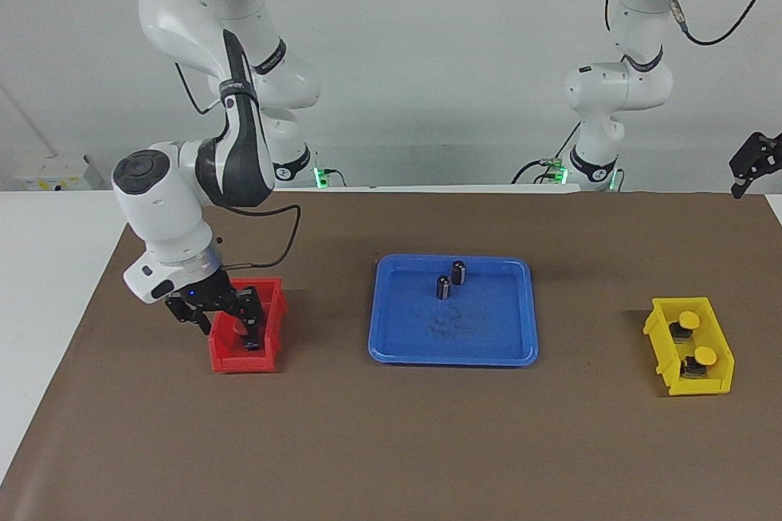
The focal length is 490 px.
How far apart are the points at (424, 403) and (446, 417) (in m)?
0.05
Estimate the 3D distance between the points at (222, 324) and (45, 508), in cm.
39.2
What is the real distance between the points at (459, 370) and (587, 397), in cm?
24.9
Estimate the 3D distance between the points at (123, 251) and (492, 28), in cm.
122.5
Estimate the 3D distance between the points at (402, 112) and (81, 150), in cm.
122.4
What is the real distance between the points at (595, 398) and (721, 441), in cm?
22.8
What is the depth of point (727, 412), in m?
0.92
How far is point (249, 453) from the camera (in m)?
0.86
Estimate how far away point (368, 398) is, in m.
0.92
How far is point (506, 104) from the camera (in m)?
1.77
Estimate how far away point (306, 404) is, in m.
0.91
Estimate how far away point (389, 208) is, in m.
1.21
